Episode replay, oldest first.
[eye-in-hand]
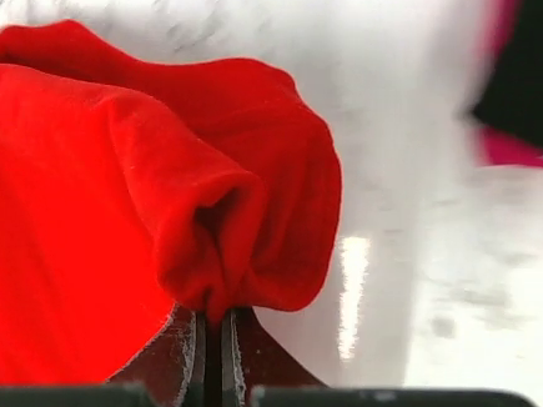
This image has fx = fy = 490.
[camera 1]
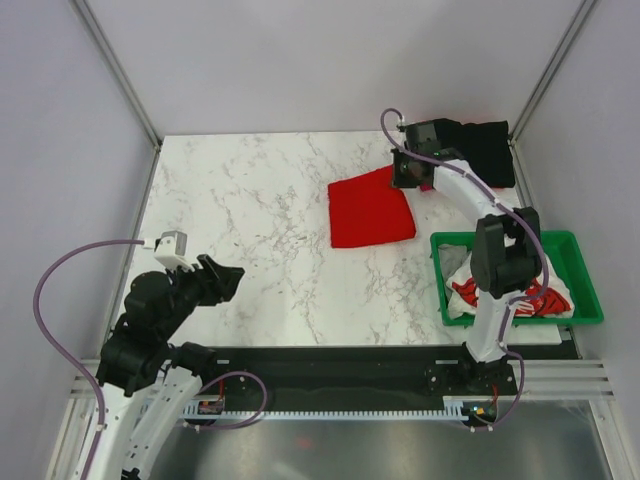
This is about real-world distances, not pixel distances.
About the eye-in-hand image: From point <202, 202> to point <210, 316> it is 1.1 in.
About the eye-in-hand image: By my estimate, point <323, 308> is 10.1 in from the camera.
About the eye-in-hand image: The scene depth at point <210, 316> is 4.5 in.
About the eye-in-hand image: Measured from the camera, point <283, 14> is 9.4 in away.
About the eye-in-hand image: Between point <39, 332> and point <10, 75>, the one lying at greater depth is point <39, 332>.
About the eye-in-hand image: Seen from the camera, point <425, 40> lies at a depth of 9.3 in.
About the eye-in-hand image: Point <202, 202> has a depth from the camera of 4.8 in.
